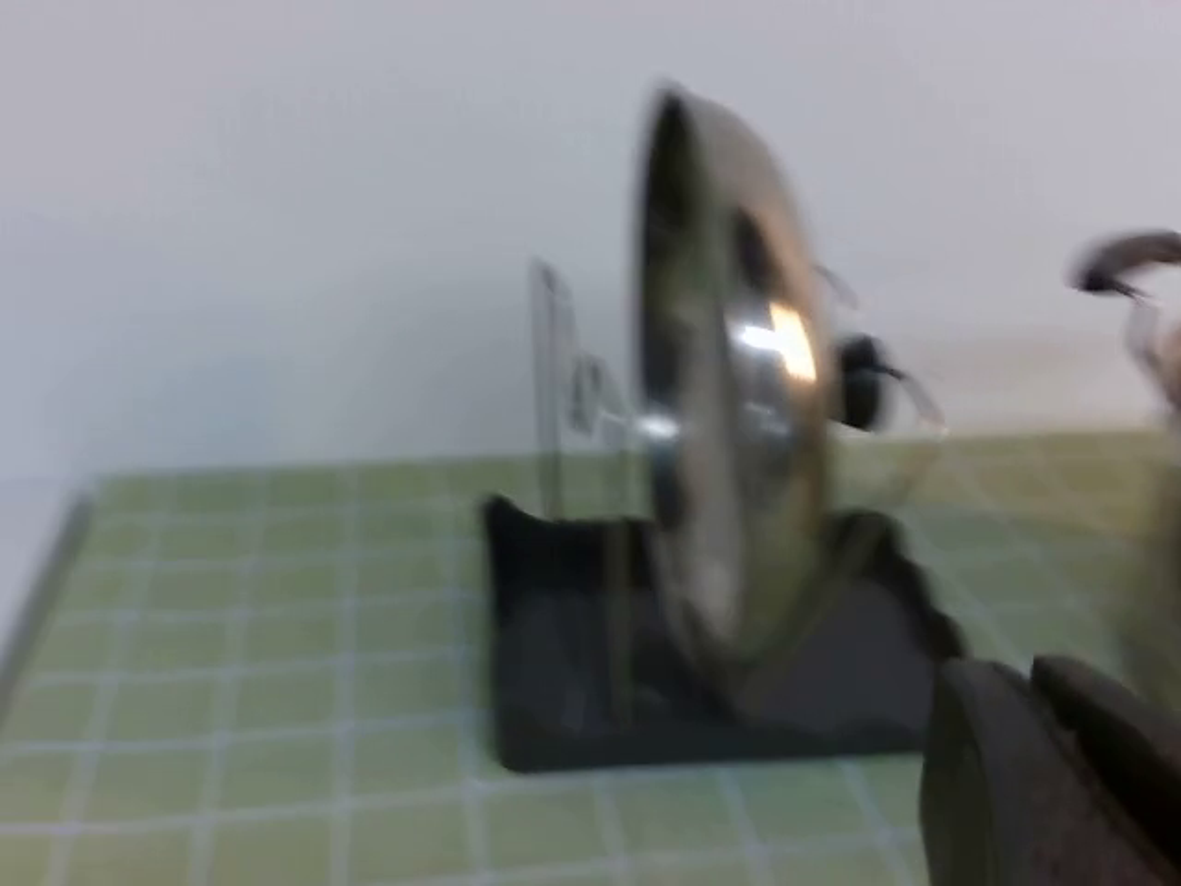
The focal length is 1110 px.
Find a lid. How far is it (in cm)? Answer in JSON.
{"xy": [735, 360], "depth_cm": 37.2}
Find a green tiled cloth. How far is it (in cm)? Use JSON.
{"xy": [248, 706], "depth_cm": 48.4}
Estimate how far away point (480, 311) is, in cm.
62.1
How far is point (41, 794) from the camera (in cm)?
44.2
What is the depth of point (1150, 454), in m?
0.674
